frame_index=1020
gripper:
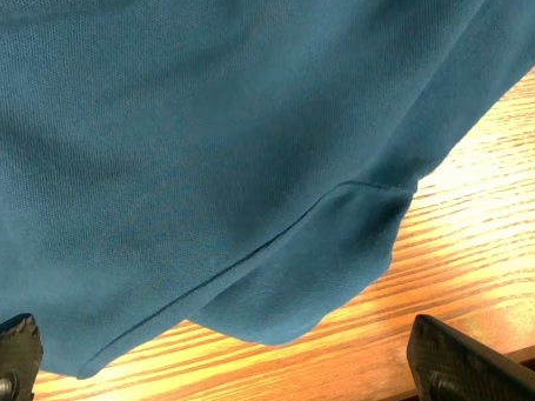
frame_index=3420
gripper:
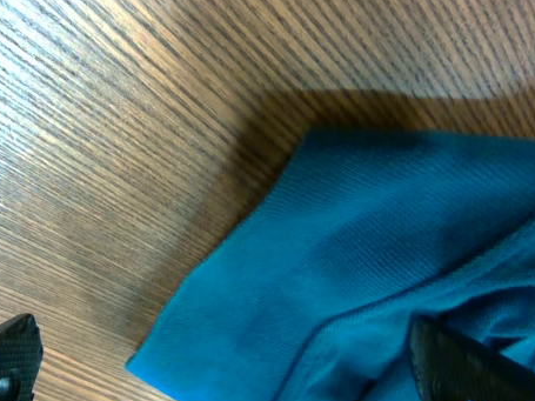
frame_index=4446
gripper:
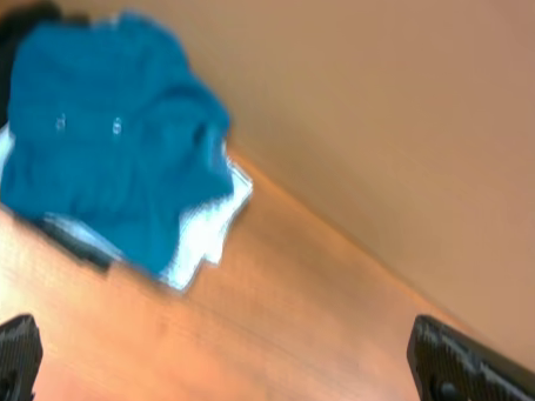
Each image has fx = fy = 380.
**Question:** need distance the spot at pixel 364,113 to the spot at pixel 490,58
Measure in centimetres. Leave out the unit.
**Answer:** 13.1

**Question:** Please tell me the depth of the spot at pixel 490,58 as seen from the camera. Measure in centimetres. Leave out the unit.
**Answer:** 33.4

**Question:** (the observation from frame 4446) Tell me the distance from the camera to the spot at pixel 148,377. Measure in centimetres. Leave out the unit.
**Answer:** 43.8

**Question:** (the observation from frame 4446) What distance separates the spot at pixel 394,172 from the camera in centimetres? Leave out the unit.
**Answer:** 49.4

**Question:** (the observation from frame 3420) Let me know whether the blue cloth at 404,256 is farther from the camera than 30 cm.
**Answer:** Nope

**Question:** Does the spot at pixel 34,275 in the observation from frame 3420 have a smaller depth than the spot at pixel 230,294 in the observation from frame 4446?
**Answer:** Yep

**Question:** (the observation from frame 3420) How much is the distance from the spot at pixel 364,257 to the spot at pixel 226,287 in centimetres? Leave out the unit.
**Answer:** 5.0

